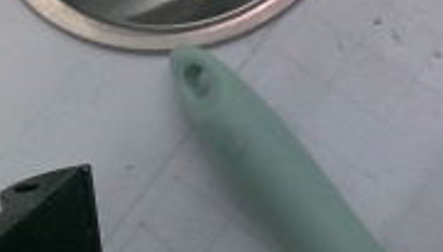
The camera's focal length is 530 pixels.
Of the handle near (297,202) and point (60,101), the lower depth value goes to the handle near (297,202).
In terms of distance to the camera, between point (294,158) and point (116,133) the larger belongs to point (116,133).
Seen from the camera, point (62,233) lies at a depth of 8.3 cm.
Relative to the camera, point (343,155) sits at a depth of 18.1 cm.
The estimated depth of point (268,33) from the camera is 20.0 cm.
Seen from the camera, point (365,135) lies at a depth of 18.2 cm.
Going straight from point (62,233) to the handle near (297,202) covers 9.2 cm.
